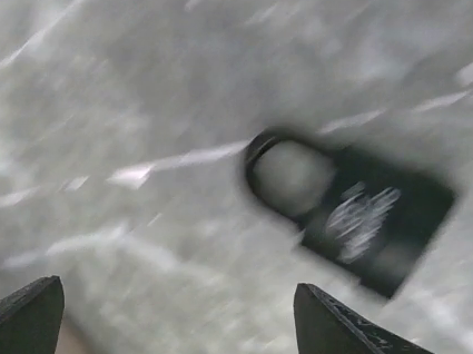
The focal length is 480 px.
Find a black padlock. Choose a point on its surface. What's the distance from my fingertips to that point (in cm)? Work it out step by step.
Where the fingertips would meet: pixel (178, 292), depth ≈ 14.9 cm
Black padlock: pixel (374, 220), depth ≈ 19.3 cm
Forward = object depth − fingertip depth = 19.3 − 14.9 = 4.4 cm
Right of the fingertips ≈ 7.7 cm
Down from the fingertips ≈ -2.3 cm
Straight-line distance = √(forward² + right² + down²) = √(4.4² + 7.7² + (-2.3)²) = 9.2 cm
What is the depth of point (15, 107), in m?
0.274
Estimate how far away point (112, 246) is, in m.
0.281
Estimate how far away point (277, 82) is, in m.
0.217
